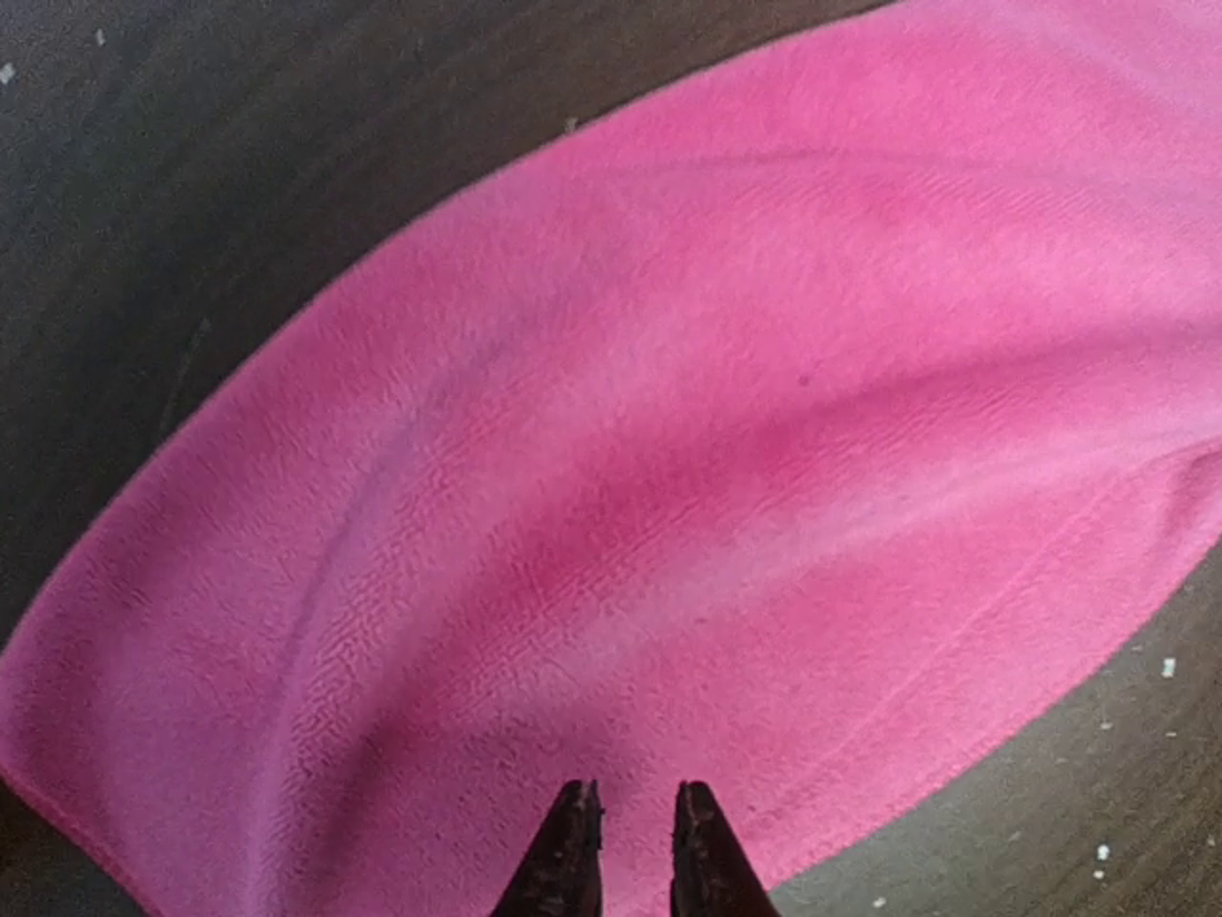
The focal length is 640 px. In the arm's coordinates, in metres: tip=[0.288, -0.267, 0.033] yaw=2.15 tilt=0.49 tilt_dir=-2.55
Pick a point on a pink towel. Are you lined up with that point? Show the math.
Pink towel: pixel (766, 440)
Where the gripper would land: (634, 763)
Error right in the image ≈ 0.024 m
Error up in the image ≈ 0.062 m
Image right, in the arm's axes = (cos(yaw), sin(yaw)) = (cos(2.15), sin(2.15)) = (-0.547, 0.837)
Image up, in the arm's axes = (-sin(yaw), cos(yaw)) = (-0.837, -0.547)
Move = error right · image right + error up · image up = 0.024 · (-0.547, 0.837) + 0.062 · (-0.837, -0.547) = (-0.065, -0.014) m
New position = tip + move = (0.288, -0.267) + (-0.065, -0.014) = (0.223, -0.281) m
Length of the move = √((-0.065)² + (-0.014)²) = 0.066 m
Lined up (within 0.02 m)? 0.066 ≥ 0.02, so no
